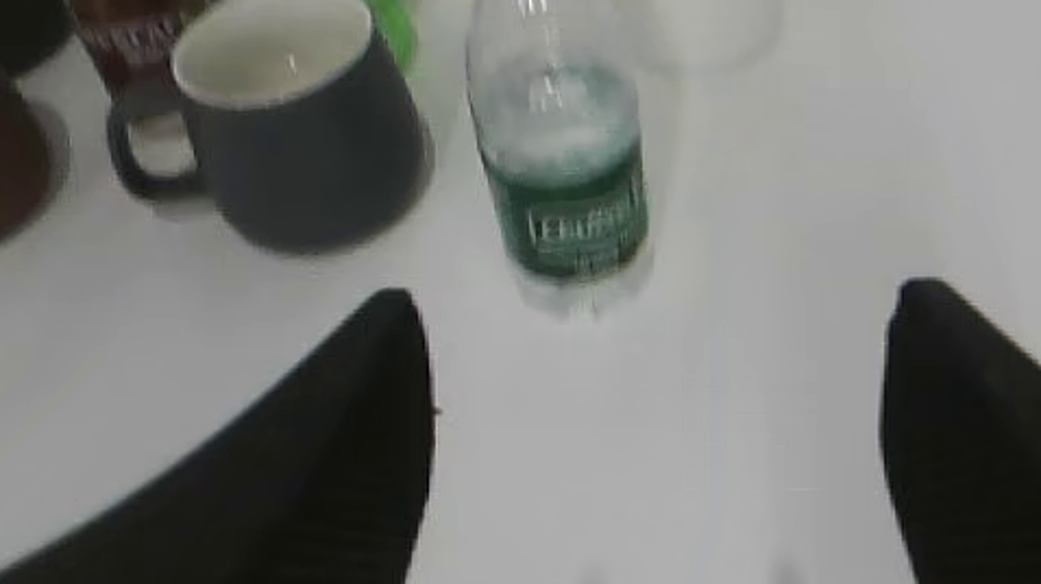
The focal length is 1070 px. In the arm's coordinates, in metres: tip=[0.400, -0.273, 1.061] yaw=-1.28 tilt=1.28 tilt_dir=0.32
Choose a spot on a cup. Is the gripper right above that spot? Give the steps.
Cup: at (258, 64)
Where the gripper would land: below the image
Offset right in the image ≈ -0.179 m
Offset up in the image ≈ 0.289 m
Image right, in the arm's axes = (cos(yaw), sin(yaw)) = (cos(-1.28), sin(-1.28)) = (0.287, -0.958)
Image up, in the arm's axes = (-sin(yaw), cos(yaw)) = (0.958, 0.287)
Move = offset right × image right + offset up × image up = -0.179 × (0.287, -0.958) + 0.289 × (0.958, 0.287) = (0.225, 0.254) m
Goal = tip + move = (0.400, -0.273) + (0.225, 0.254) = (0.625, -0.019) m
Length of the move = √(0.225² + 0.254²) = 0.339 m
Lined up (within 0.02 m)? 0.339 ≥ 0.02, so no
